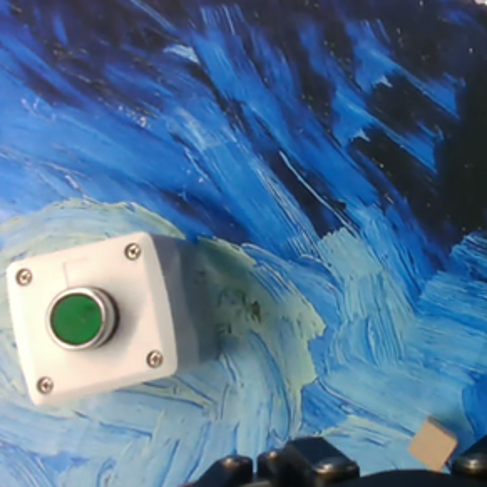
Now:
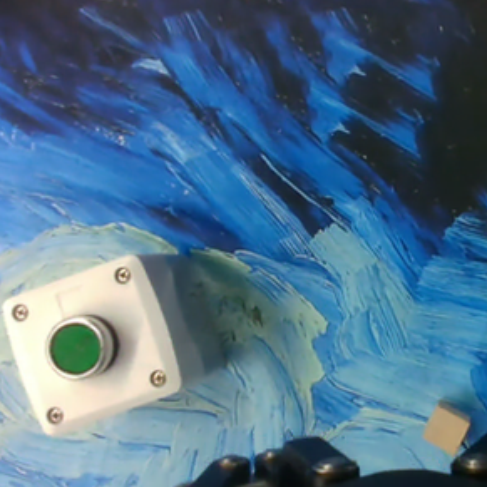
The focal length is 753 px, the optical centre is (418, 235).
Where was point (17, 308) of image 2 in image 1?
[21, 272]
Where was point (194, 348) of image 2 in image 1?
[193, 334]
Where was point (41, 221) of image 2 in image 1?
[51, 192]
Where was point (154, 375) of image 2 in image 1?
[151, 355]
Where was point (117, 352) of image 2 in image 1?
[118, 327]
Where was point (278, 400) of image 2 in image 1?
[267, 398]
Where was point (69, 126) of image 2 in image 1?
[92, 101]
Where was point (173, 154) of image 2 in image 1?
[192, 141]
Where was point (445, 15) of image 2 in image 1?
[477, 39]
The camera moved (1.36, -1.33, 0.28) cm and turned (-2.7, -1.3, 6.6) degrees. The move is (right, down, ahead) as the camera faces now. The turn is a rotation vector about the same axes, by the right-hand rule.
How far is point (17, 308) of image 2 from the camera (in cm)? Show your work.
Same point in image 1: (21, 272)
Lens distortion: small
Corrected for the turn = (21, 272) rotated by (2.7, 1.3, -6.6) degrees = (48, 280)
Shift in x = 48 - 17 = 31 px
Pixels from centre = 48 - 418 = -370 px
Depth = (focal length * move right - pixels from centre * move ahead) / shift = (753 * 1.36 - (-370) * 0.28) / 31 = (1024.08 - (-103.6)) / 31 = 1127.68 / 31 = 36.4 cm
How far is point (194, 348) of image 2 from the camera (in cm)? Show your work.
Same point in image 1: (193, 334)
Lens distortion: small
Corrected for the turn = (193, 334) rotated by (2.7, 1.3, -6.6) degrees = (223, 322)
Shift in x = 223 - 194 = 29 px
Pixels from centre = 223 - 418 = -195 px
Depth = (focal length * move right - pixels from centre * move ahead) / shift = (753 * 1.36 - (-195) * 0.28) / 29 = (1024.08 - (-54.6)) / 29 = 1078.68 / 29 = 37.2 cm
